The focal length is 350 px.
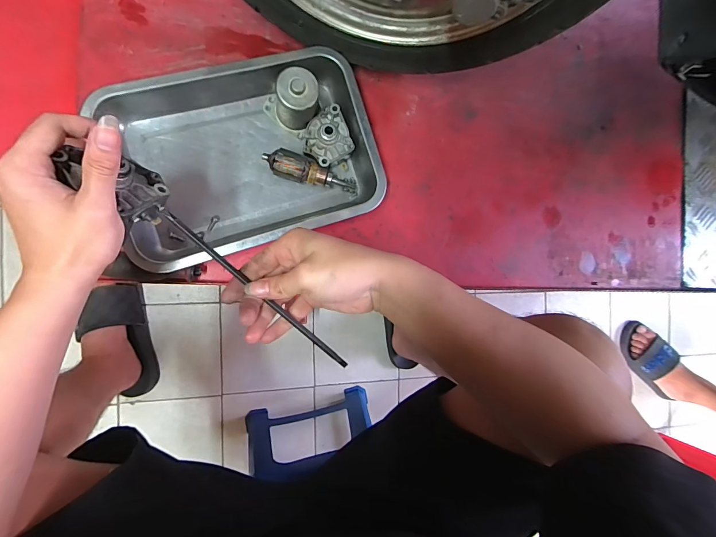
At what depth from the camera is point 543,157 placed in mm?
530

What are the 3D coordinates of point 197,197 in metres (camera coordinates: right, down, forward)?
(-0.200, -0.088, 0.439)

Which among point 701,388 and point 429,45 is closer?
point 429,45

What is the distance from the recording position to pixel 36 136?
24.2 centimetres

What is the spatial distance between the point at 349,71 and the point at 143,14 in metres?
0.262

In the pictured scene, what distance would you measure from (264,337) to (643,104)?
66.3cm

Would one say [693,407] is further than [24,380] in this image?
Yes

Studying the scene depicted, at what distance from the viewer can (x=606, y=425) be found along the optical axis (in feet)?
0.857

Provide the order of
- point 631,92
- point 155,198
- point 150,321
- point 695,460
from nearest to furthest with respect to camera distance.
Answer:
point 155,198, point 631,92, point 150,321, point 695,460

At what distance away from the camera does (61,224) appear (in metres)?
0.243

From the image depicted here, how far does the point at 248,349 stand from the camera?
76.7 centimetres

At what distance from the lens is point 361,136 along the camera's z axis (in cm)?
44.9

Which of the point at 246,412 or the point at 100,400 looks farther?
the point at 246,412

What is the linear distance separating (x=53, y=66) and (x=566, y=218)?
71.4cm

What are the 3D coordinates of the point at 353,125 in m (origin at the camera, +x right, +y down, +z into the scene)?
(-0.006, -0.186, 0.459)

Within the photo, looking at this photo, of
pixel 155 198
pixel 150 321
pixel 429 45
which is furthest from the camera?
pixel 150 321

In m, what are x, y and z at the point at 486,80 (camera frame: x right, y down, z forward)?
(0.186, -0.272, 0.509)

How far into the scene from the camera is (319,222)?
434 mm

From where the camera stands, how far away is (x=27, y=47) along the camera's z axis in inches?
16.59

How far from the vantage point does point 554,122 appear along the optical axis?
1.741 feet

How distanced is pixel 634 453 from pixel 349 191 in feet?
1.259

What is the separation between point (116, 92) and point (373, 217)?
1.064 feet

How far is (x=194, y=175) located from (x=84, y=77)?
0.541 feet
